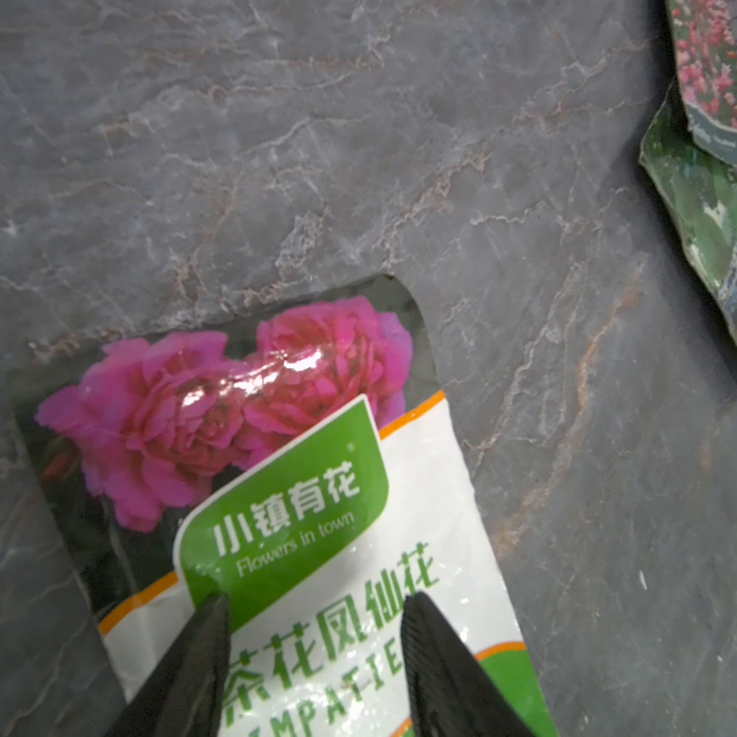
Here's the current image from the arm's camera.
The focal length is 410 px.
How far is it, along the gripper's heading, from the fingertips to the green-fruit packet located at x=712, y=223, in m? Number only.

0.194

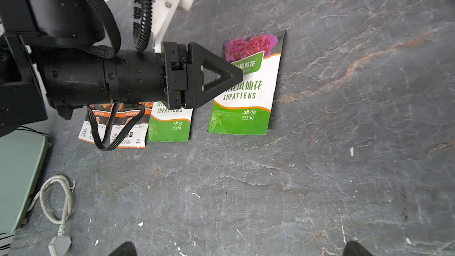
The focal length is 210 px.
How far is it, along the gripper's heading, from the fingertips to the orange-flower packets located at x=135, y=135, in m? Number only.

0.288

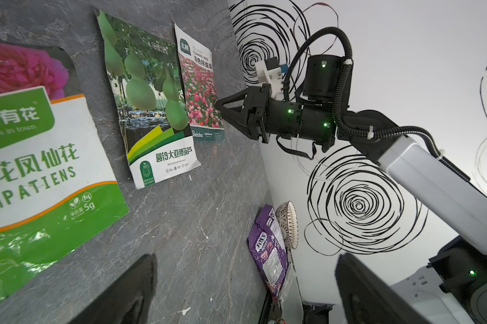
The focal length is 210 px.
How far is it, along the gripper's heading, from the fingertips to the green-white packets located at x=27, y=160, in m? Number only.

0.059

